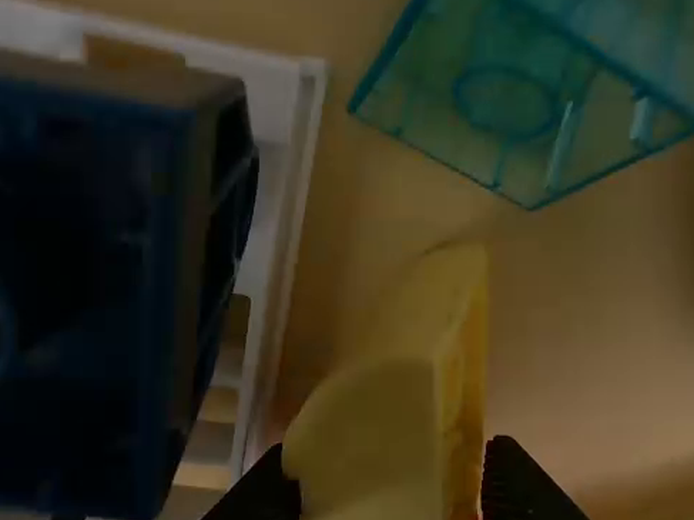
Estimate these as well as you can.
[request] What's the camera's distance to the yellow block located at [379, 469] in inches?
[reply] 2.7 in
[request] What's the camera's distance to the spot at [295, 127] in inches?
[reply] 3.3 in
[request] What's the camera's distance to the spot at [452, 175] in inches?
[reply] 3.4 in
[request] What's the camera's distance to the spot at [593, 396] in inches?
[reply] 3.9 in
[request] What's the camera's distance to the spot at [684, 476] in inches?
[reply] 4.2 in
